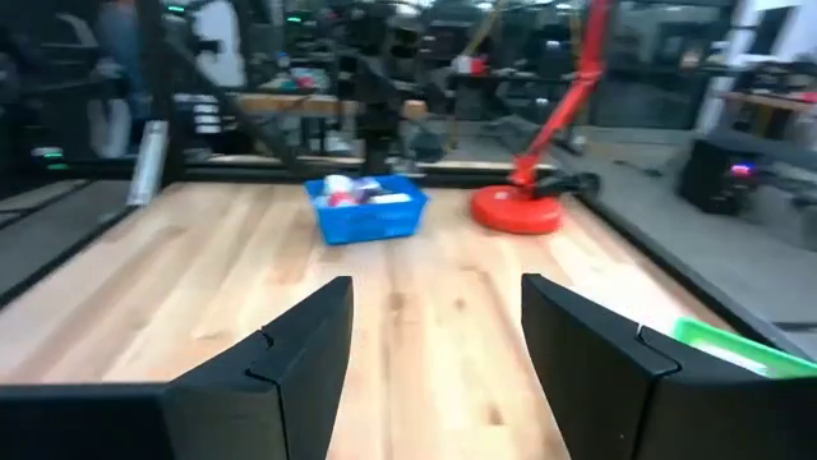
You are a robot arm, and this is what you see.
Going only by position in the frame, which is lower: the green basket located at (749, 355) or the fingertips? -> The green basket located at (749, 355) is lower in the frame.
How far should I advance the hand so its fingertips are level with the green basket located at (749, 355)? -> Around 165 millimetres to go.
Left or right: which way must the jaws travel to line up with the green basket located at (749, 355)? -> Right, no doubt.
